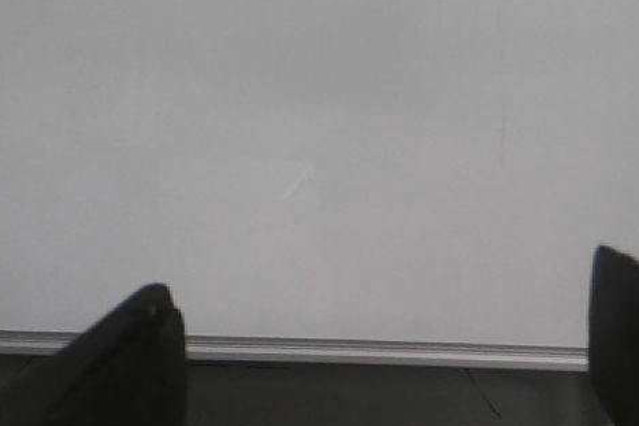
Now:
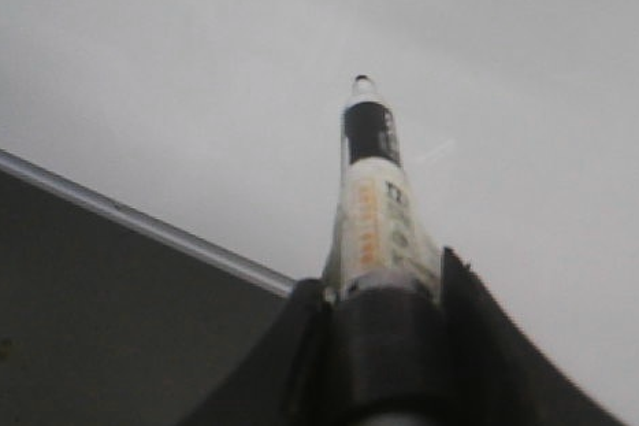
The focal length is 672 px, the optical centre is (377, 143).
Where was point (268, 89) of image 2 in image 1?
[10, 137]
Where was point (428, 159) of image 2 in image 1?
[201, 148]
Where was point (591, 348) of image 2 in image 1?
[430, 274]
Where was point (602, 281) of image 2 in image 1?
[409, 204]
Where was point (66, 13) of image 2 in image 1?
out of view
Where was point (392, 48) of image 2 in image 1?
[113, 48]
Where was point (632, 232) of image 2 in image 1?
[412, 145]
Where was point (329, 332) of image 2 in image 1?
on the gripper
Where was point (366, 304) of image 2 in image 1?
on the gripper
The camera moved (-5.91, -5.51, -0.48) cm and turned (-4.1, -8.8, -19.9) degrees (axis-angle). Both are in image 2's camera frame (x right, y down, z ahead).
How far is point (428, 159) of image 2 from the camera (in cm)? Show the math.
Same point in image 1: (201, 148)
Lens distortion: small
Without the rotation = (201, 148) rotated by (4.1, 8.8, 19.9) degrees = (322, 60)
Shift in x = 322 − 428 = -106 px
Pixels from centre = 322 − 377 = -55 px
Depth = (focal length × move right − pixels from centre × move ahead) / shift = (672 × (-5.91) − (-55) × (-0.48)) / (-106) = (-3971.52 − 26.4) / (-106) = -3997.92 / (-106) = 37.7 cm
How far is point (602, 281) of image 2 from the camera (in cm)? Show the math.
Same point in image 1: (409, 204)
Lens distortion: small
Without the rotation = (409, 204) rotated by (4.1, 8.8, 19.9) degrees = (497, 183)
Shift in x = 497 − 602 = -105 px
Pixels from centre = 497 − 377 = 120 px
Depth = (focal length × move right − pixels from centre × move ahead) / shift = (672 × (-5.91) − 120 × (-0.48)) / (-105) = (-3971.52 − (-57.6)) / (-105) = -3913.92 / (-105) = 37.3 cm
